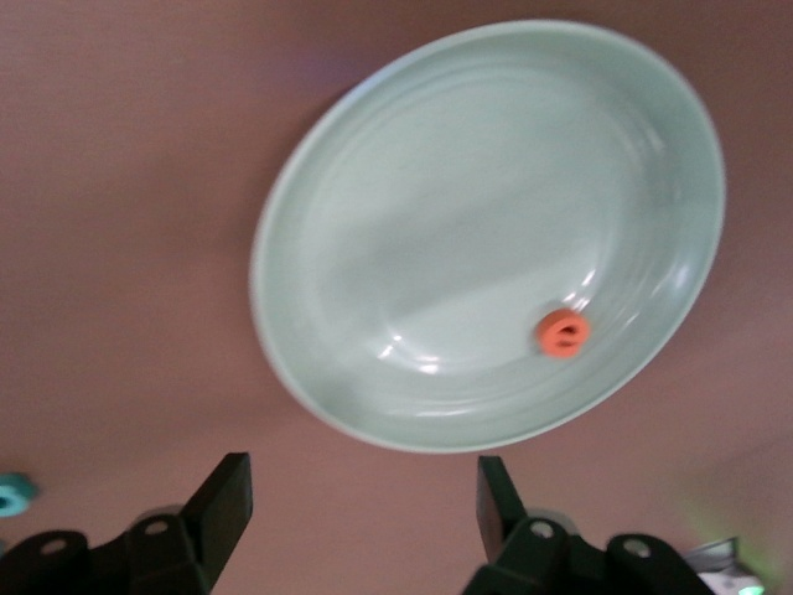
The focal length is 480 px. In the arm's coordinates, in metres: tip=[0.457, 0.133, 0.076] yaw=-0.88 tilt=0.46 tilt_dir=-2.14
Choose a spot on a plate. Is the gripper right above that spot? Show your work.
Plate: pixel (524, 170)
Where the gripper would land: (350, 342)
Offset right in the image ~ 0.076 m
Offset up in the image ~ 0.078 m
Image right, in the arm's axes = (cos(yaw), sin(yaw)) = (cos(-0.88), sin(-0.88)) = (0.637, -0.771)
Image up, in the arm's axes = (-sin(yaw), cos(yaw)) = (0.771, 0.637)
Move = offset right * image right + offset up * image up = 0.076 * (0.637, -0.771) + 0.078 * (0.771, 0.637) = (0.109, -0.009) m
New position = tip + move = (0.457, 0.133) + (0.109, -0.009) = (0.566, 0.124) m
Distance to move = sqrt(0.109**2 + (-0.009)**2) = 0.109 m
Lined up (within 0.02 m)? 0.109 >= 0.02, so no
